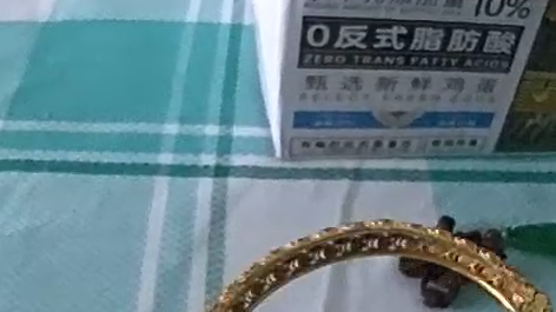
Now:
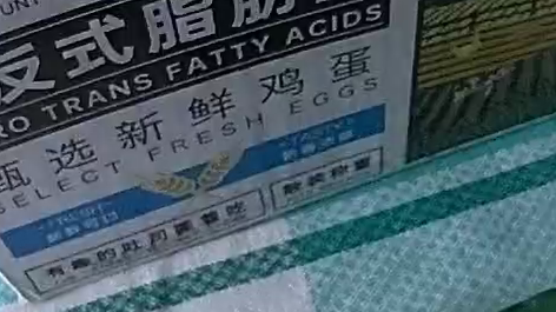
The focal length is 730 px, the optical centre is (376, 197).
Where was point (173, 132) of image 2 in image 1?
[399, 90]
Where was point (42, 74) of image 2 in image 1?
[363, 41]
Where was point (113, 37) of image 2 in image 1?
[399, 36]
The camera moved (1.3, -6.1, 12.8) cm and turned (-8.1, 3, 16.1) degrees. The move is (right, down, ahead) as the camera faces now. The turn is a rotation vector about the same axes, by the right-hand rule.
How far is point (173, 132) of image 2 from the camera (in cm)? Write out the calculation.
In image 1: (399, 90)
Lens distortion: too large to triangulate
Estimated depth: about 11.5 cm
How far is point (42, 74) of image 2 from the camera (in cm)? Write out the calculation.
In image 1: (363, 41)
Lens distortion: too large to triangulate
Estimated depth: about 9.4 cm
